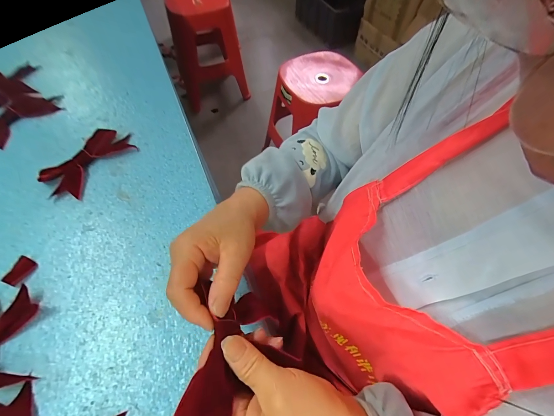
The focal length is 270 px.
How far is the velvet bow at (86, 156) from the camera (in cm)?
42.3
